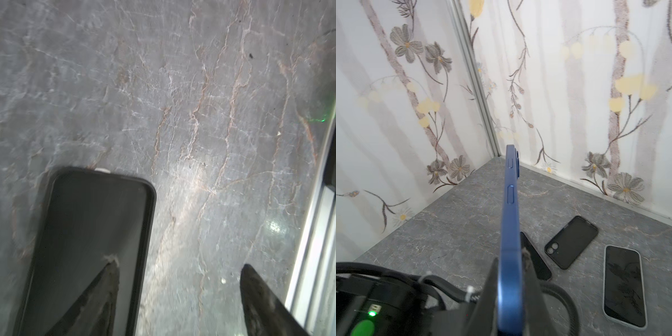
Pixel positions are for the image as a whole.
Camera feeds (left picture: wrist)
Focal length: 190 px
The black phone case at pixel (88, 223) - right of the hand or not?
Answer: no
From the fingertips, how far forward (along the gripper axis) is the black phone case at pixel (88, 223)?
Answer: 4.6 cm
